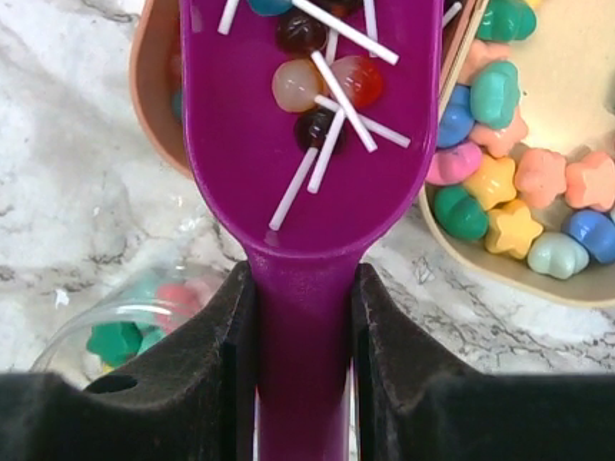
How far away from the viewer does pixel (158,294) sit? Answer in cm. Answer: 22.8
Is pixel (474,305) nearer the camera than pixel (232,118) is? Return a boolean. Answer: false
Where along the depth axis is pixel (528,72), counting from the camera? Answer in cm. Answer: 21.4
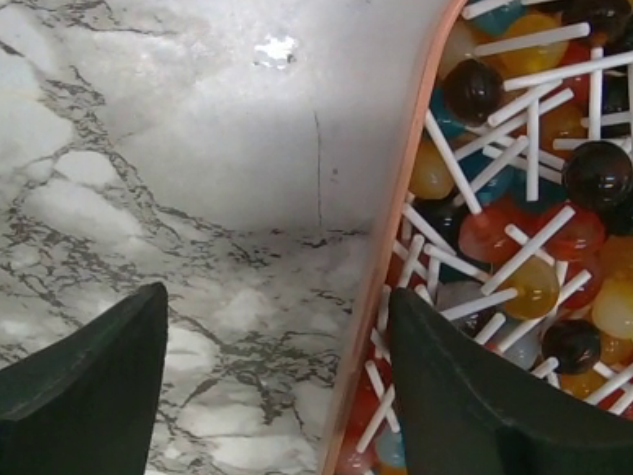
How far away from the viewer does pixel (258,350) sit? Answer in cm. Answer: 19.5
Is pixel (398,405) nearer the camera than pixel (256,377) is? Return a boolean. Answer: true
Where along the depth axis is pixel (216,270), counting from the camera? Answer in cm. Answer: 18.8
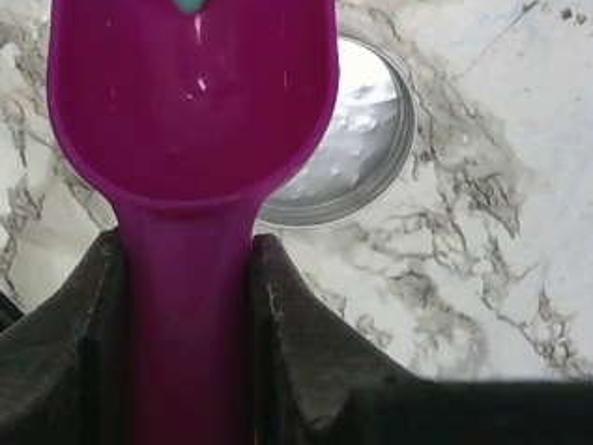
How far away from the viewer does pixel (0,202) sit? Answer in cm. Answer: 29.1
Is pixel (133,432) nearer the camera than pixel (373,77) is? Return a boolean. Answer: true
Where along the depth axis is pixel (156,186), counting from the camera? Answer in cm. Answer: 13.3
